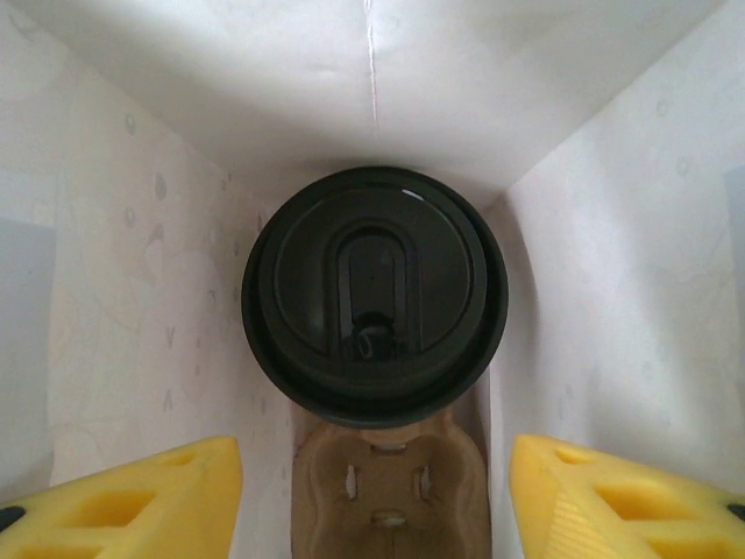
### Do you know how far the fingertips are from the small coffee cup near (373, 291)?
56 millimetres

